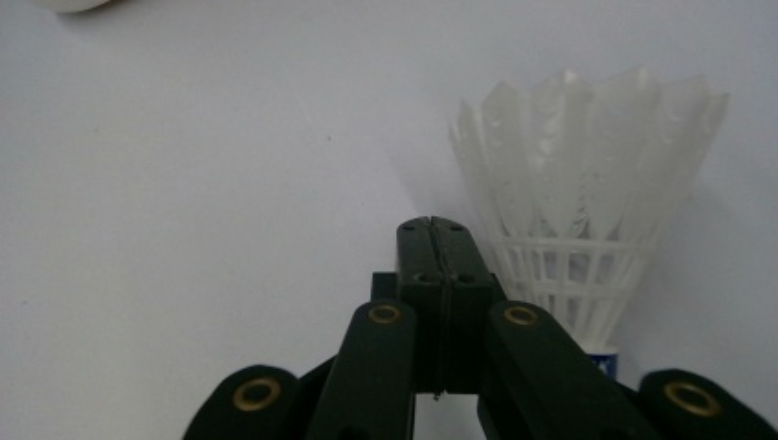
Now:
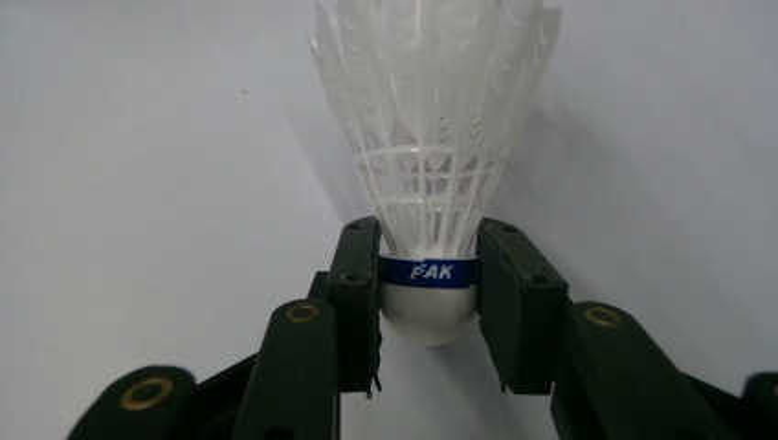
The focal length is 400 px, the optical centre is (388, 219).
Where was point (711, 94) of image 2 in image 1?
out of view
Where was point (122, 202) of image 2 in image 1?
[199, 251]
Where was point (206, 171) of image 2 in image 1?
[291, 222]
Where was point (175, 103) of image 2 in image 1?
[257, 147]
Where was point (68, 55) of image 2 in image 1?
[147, 93]
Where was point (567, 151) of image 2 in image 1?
[696, 221]
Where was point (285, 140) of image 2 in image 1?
[377, 193]
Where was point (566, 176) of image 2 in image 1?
[696, 250]
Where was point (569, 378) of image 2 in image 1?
on the gripper
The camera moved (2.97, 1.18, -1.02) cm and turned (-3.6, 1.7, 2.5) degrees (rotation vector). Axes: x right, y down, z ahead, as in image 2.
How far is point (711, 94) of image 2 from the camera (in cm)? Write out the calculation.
In image 1: out of view, so can't triangulate
Estimated depth ≈ 13.2 cm
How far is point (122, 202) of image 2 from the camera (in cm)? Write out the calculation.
In image 1: (199, 251)
Lens distortion: small
With the camera's turn undone = (199, 251) rotated by (3.6, -1.7, -2.5) degrees = (186, 235)
Disparity in x = 186 - 122 = 64 px
Pixels from centre = 186 - 388 = -202 px
Depth = (focal length · move right - pixels from centre · move ahead) / disparity = (400 · 2.97 - (-202) · (-1.02)) / 64 = (1188 - 206.04) / 64 = 981.96 / 64 = 15.3 cm
